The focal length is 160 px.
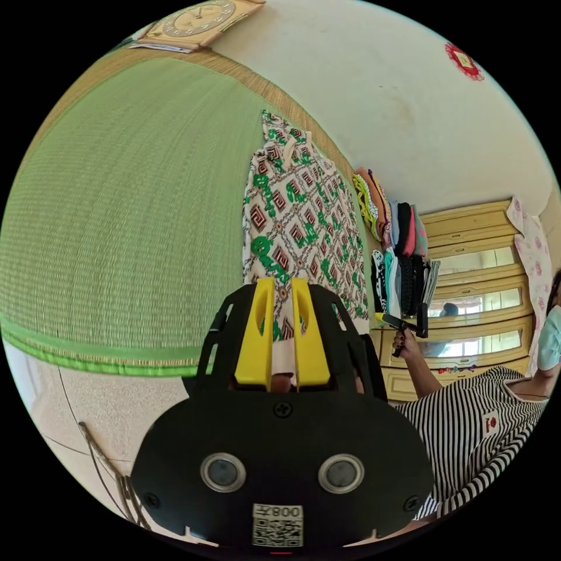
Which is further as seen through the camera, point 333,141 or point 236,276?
point 333,141

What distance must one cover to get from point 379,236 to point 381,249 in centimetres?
16.3

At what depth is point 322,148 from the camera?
56.1 cm

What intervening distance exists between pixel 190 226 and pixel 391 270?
2.973 ft

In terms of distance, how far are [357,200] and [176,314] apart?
96.2cm

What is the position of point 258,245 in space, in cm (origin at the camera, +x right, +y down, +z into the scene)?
(-4.2, -6.9, 27.6)

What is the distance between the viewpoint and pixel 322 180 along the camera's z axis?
0.503 meters

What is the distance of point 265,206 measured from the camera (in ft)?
0.983

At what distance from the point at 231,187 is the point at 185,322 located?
0.230 meters

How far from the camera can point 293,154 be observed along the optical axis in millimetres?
398

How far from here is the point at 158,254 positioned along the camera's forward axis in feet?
0.539

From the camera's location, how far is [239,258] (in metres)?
0.251

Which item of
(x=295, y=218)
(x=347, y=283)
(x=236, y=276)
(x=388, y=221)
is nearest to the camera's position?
(x=236, y=276)

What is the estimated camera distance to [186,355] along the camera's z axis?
0.170 metres

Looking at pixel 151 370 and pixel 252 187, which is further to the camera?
pixel 252 187

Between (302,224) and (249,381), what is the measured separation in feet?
1.210

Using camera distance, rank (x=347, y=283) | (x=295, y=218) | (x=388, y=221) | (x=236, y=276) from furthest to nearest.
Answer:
(x=388, y=221) > (x=347, y=283) > (x=295, y=218) > (x=236, y=276)

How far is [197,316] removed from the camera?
19.1 centimetres

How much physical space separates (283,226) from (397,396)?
1.835 meters

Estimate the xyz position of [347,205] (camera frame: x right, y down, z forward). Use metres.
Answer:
(0.282, -0.343, 0.629)

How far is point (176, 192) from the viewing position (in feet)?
0.602

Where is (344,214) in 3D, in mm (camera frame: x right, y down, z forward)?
(244, -282, 588)

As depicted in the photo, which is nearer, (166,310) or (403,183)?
(166,310)
